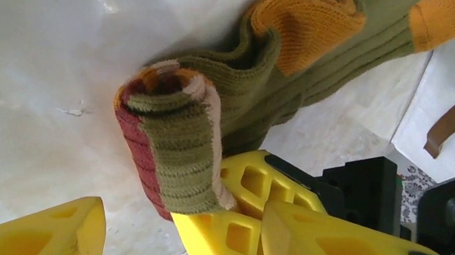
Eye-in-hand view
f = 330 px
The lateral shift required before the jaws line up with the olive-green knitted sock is 52 mm right.
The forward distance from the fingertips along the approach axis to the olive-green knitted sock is 67 mm.
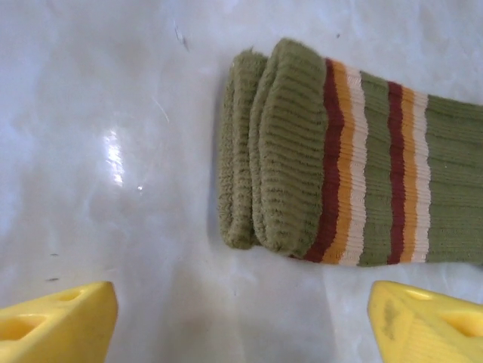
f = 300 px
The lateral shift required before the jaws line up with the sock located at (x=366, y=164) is 58 mm right.
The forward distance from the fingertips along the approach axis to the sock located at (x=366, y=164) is 60 mm.
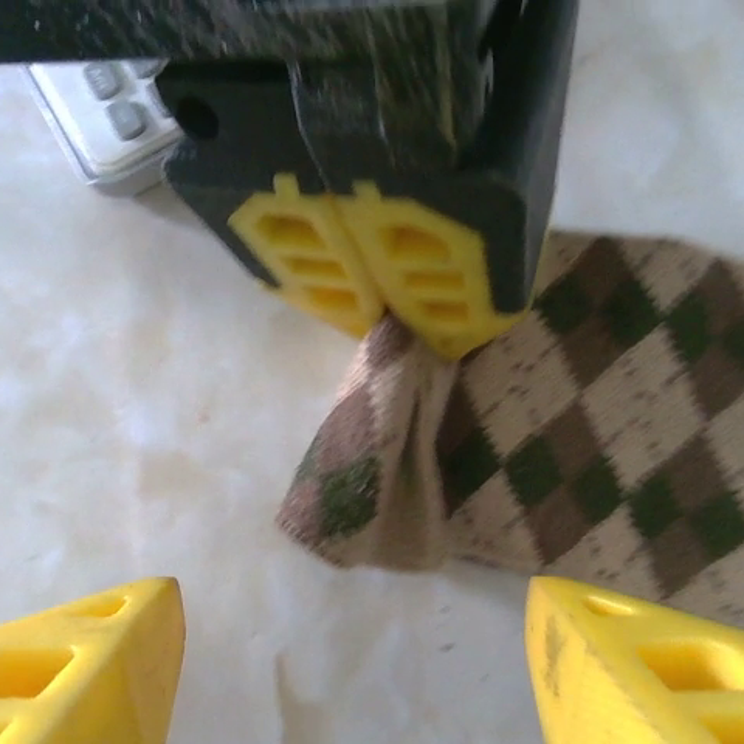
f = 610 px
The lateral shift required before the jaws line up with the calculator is 59 mm left.
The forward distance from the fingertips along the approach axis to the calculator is 94 mm.
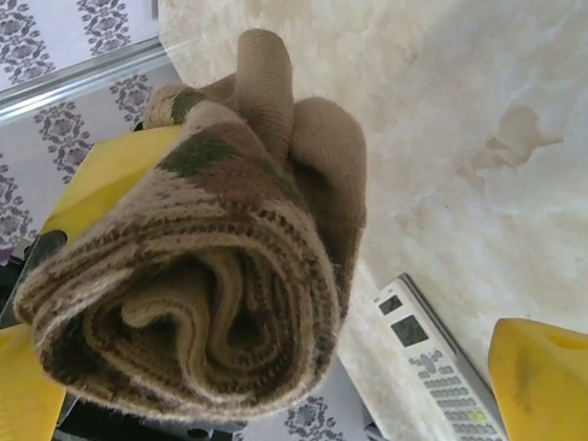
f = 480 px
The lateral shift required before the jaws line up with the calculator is 139 mm right.
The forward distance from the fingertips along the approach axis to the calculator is 204 mm.
